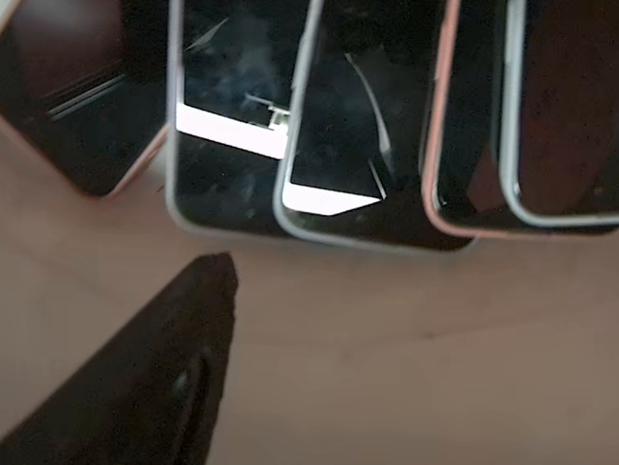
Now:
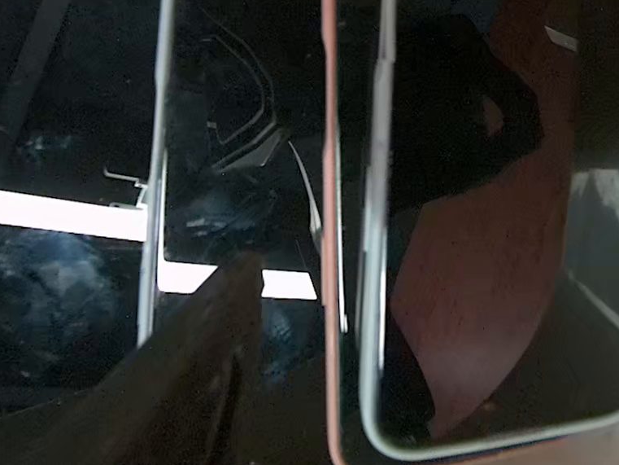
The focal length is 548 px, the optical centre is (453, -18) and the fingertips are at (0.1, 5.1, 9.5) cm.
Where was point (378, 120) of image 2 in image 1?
out of view
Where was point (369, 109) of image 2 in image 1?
out of view
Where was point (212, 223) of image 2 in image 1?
[359, 12]
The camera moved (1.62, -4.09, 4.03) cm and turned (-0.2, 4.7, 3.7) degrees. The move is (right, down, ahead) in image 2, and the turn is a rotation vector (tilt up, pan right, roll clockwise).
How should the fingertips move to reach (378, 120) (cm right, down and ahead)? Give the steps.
Same point in image 1: out of view, so can't triangulate
Depth by eye ≈ 12.6 cm
Right of the camera ≈ -1.7 cm
Down from the camera ≈ 2.9 cm
Offset = (right, down, depth) - fingertips = (-1.7, 2.9, 12.6) - (0.1, 5.1, 9.5) = (-1.8, -2.2, 3.1) cm
Between the fingers? no
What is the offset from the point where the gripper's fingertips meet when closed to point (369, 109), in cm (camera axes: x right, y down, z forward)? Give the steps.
Same point in image 1: out of view, so can't triangulate
Depth by eye ≈ 12.6 cm
Right of the camera ≈ -1.9 cm
Down from the camera ≈ 2.7 cm
Offset = (right, down, depth) - fingertips = (-1.9, 2.7, 12.6) - (0.1, 5.1, 9.5) = (-2.0, -2.4, 3.1) cm
Between the fingers? no
